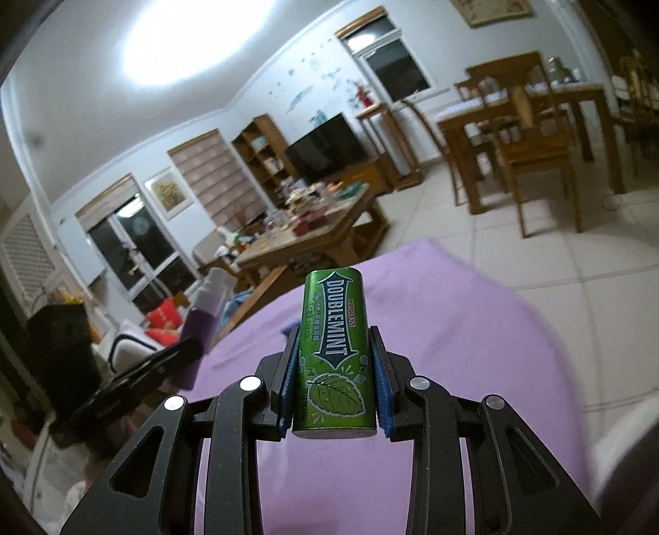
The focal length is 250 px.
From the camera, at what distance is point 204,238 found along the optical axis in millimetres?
3319

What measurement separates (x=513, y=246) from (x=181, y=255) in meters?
3.765

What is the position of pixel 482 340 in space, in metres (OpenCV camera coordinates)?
(0.137, 0.058, 0.197)

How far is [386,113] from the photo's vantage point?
2591 millimetres

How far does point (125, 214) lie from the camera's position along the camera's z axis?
257.8cm

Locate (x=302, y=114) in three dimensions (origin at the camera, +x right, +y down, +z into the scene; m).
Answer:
(-0.443, -2.472, 3.309)

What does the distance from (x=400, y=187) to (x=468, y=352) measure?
3.101 m

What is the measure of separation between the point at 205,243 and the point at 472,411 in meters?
3.751

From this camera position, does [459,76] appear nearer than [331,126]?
Yes

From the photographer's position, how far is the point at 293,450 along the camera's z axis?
21.0 centimetres

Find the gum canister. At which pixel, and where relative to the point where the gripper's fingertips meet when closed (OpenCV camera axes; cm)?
(335,350), offset (0.0, -0.8, -3.4)

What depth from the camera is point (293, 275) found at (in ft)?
3.785

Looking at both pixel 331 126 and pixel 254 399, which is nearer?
pixel 254 399

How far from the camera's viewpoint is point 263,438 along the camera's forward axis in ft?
0.214

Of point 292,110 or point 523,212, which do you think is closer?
point 523,212

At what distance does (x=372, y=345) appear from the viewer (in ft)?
0.337

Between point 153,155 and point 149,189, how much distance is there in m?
0.584

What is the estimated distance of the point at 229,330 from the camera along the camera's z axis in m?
0.924
